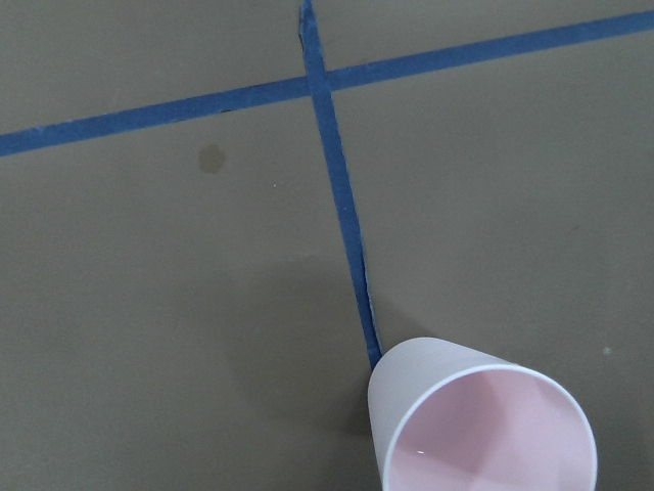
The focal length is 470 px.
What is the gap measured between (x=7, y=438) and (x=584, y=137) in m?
0.327

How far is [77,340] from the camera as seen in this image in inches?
9.03

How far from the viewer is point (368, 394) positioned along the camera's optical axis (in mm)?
234

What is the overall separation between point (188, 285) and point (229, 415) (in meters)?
0.068

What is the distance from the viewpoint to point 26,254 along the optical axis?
0.225 metres

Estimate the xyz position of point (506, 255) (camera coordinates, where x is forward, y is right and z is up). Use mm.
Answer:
(247, 93, -4)

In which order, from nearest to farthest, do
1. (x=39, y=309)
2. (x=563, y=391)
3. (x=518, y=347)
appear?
(x=563, y=391) → (x=39, y=309) → (x=518, y=347)

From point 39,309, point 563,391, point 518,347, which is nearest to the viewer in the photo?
point 563,391

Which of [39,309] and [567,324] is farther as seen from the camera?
[567,324]

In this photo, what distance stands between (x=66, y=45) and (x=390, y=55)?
0.156 metres

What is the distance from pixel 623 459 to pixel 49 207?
326 millimetres

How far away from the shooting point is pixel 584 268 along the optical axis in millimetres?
252

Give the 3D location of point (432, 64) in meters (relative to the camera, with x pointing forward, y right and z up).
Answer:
(0.240, 0.054, 0.092)

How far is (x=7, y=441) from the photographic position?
8.98 inches

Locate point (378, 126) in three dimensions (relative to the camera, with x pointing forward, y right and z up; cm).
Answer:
(23.9, 2.6, 6.1)

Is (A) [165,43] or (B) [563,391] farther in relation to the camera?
(A) [165,43]

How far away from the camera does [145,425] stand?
234 mm

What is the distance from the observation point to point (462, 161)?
0.243m

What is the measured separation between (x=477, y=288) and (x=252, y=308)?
0.381 ft

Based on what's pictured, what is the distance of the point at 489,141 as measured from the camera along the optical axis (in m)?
0.244

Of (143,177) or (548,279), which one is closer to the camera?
(143,177)

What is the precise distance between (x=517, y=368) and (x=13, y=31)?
26.3cm

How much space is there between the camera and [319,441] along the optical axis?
242mm
